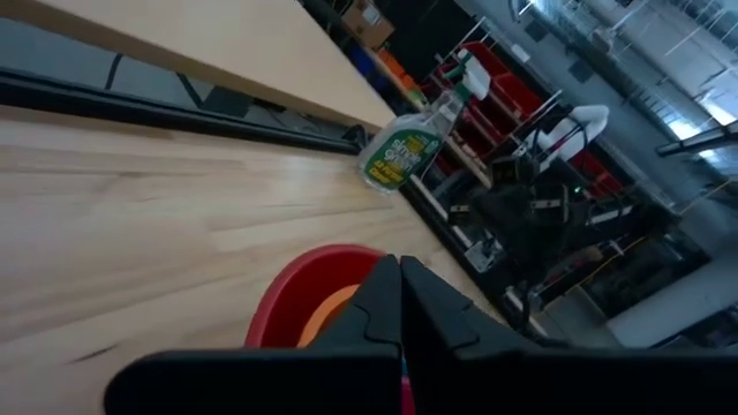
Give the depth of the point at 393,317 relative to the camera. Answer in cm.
About 6.9 centimeters.
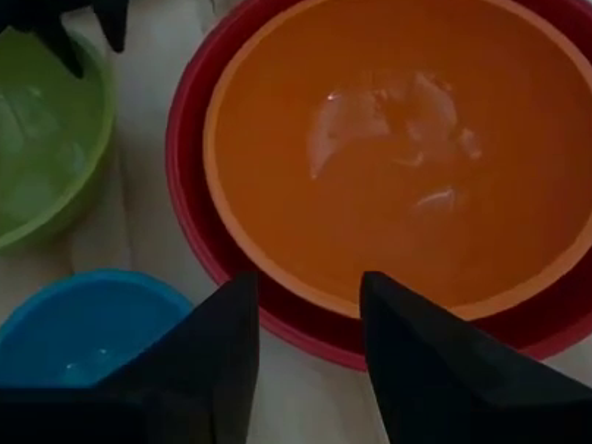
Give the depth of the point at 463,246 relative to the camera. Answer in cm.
About 29.2 centimeters.
